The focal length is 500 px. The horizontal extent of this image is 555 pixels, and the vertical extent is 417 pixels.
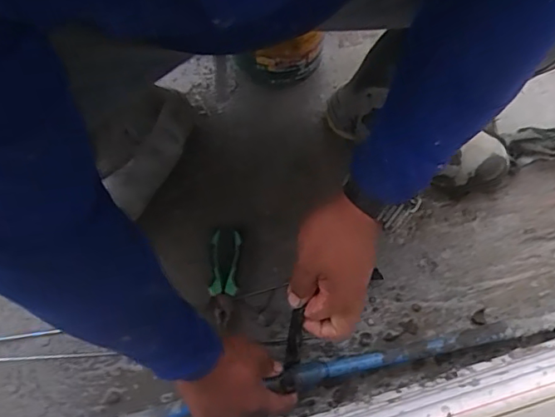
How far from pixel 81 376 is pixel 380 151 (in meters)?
0.524

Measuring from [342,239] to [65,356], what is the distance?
468 millimetres

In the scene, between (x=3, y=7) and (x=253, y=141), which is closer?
(x=3, y=7)

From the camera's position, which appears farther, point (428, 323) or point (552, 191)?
point (552, 191)

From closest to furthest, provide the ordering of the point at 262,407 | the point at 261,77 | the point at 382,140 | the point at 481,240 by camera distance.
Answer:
the point at 382,140, the point at 262,407, the point at 481,240, the point at 261,77

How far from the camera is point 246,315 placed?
28.41 inches

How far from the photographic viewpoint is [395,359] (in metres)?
0.643

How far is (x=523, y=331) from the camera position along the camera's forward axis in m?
0.661

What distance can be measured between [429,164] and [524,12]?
130 millimetres

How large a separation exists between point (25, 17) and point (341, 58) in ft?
2.295

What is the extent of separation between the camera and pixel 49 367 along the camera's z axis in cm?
69.5

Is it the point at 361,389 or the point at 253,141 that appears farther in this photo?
the point at 253,141

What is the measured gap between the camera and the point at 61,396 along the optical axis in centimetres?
68.6

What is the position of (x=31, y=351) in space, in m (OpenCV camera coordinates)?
(-0.341, 0.198, 0.707)

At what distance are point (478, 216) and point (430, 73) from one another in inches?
17.63

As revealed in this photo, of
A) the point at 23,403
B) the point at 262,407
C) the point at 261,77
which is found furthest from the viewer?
the point at 261,77

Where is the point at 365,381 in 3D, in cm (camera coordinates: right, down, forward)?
(12.3, 24.1, 70.0)

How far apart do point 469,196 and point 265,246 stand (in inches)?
13.06

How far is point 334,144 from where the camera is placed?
0.808 meters

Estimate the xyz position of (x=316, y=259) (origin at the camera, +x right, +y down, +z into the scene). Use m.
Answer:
(0.034, 0.044, 0.438)

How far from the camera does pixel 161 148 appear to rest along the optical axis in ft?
2.251

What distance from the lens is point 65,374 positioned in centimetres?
69.1

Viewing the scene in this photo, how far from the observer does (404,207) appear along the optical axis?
424 millimetres
